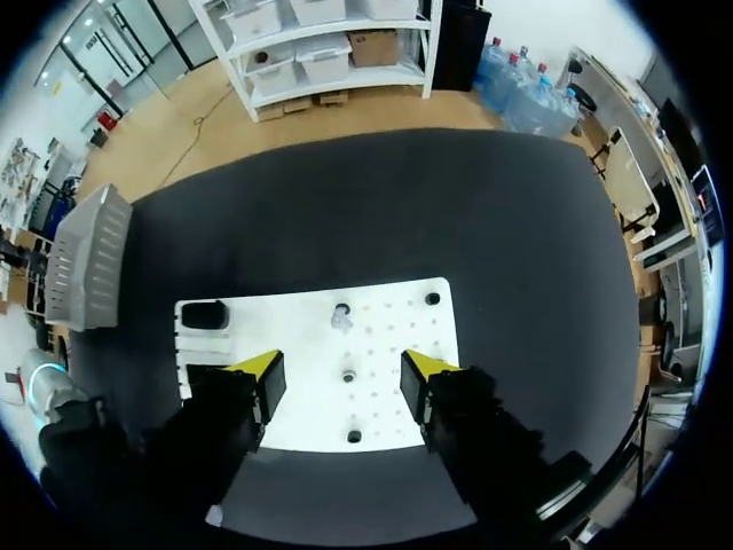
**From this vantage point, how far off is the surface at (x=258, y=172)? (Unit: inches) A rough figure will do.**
It's 11 in away.

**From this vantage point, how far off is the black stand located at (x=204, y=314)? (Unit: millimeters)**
Depth: 198 mm.

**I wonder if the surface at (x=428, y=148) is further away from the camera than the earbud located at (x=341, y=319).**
Yes

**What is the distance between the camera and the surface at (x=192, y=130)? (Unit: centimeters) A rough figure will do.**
141 cm.

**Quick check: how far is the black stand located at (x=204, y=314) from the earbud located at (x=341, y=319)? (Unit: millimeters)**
Around 135 mm.

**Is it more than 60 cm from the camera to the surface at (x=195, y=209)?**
No

